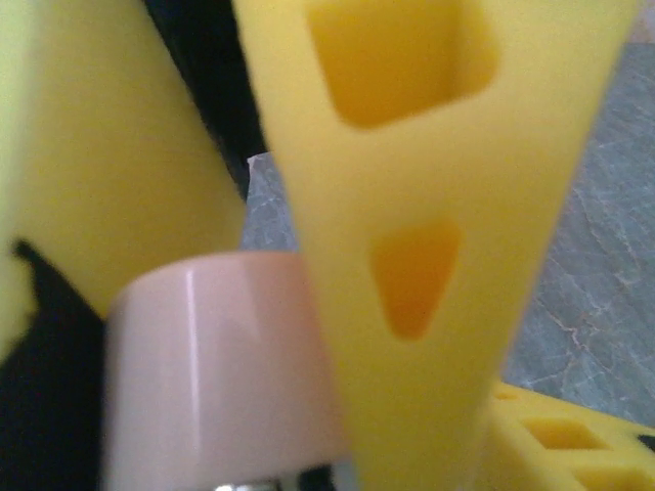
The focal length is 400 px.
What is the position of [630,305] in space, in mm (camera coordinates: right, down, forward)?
(208, 44, 275)

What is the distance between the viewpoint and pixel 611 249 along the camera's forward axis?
30.6cm

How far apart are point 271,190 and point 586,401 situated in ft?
0.867

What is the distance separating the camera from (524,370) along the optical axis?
0.244m

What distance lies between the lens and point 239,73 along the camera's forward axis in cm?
8.2

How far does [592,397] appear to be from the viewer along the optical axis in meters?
0.234

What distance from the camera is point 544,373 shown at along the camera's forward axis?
24.3 cm

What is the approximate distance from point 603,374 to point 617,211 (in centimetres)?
15.7

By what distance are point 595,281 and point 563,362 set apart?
0.076m

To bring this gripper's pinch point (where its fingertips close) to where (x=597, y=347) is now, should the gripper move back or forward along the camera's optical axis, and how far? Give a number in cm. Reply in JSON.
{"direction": "forward", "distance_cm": 16.1}

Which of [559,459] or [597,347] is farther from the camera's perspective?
[597,347]

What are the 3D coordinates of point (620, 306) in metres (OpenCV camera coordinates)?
(0.200, 0.044, 0.274)

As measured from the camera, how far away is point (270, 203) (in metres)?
0.328

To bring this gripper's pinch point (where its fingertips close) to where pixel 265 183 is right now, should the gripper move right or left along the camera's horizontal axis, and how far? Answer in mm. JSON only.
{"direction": "left", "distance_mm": 57}

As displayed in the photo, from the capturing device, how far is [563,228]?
31.8 centimetres

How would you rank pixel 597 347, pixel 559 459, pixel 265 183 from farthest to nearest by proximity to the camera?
1. pixel 265 183
2. pixel 597 347
3. pixel 559 459

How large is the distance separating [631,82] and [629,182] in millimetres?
196

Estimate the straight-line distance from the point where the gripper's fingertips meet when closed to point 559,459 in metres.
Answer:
0.049

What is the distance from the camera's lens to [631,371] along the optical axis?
24.5cm

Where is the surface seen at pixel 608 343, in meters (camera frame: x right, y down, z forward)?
(0.179, 0.065, 0.256)

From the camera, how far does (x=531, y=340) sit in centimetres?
25.7

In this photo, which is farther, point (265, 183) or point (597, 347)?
point (265, 183)

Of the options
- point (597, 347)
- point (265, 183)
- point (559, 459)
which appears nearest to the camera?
point (559, 459)

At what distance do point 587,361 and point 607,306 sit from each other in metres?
0.050
